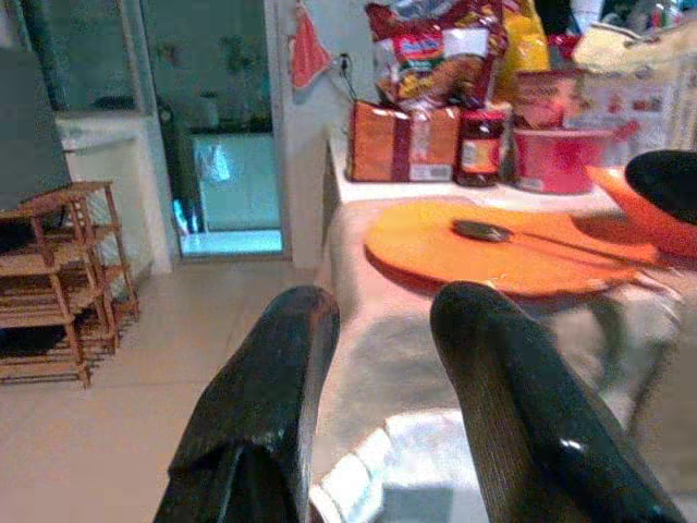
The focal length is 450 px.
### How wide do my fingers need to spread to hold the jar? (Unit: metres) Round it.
around 0.05m

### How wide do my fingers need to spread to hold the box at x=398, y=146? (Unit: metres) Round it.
around 0.10m

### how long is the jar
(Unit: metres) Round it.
around 0.11m

